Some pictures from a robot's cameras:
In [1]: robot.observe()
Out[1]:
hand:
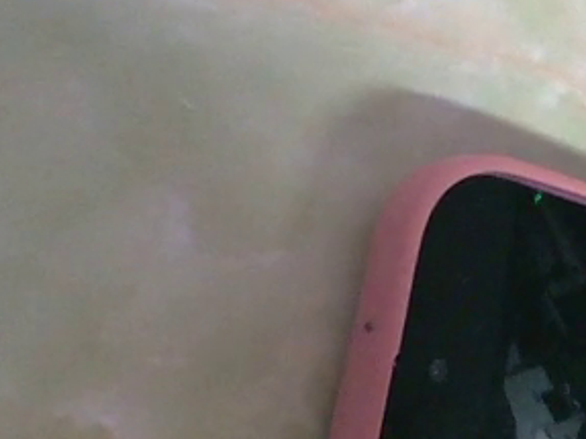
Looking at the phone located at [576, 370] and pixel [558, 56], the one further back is pixel [558, 56].
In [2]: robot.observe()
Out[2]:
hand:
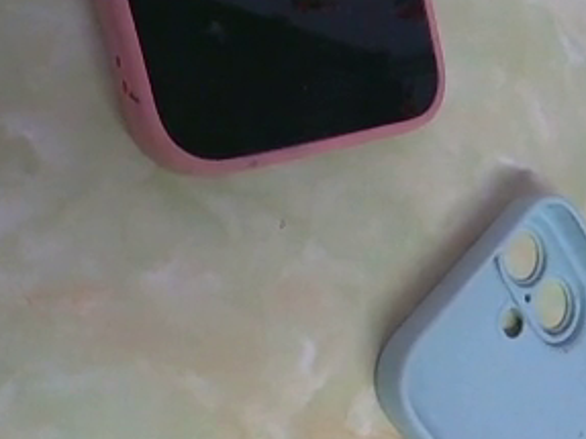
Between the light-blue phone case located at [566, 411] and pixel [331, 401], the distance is 0.075 metres.
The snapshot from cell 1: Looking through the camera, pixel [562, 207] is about 0.112 metres away.
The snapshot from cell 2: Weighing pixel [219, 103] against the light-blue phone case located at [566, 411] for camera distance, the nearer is pixel [219, 103].
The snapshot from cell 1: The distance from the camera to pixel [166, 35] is 0.103 metres.
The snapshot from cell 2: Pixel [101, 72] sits 0.154 metres from the camera.
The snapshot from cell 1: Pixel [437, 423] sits 0.102 metres from the camera.
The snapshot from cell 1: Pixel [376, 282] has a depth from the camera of 0.104 metres.
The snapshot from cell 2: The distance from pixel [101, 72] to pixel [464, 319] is 0.099 metres.
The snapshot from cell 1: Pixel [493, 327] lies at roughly 0.106 metres from the camera.
